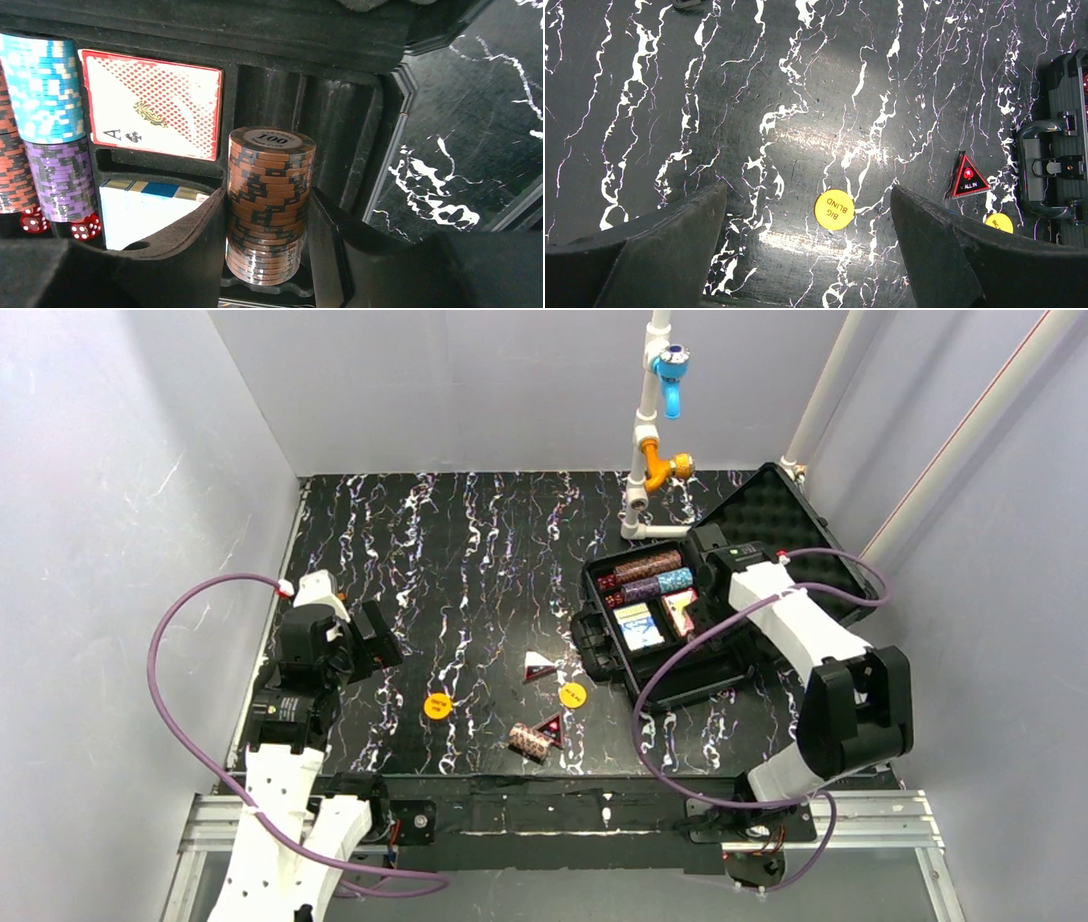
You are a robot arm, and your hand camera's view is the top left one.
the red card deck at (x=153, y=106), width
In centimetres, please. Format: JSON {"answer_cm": 9.0}
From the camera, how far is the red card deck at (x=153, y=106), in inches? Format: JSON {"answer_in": 7.4}
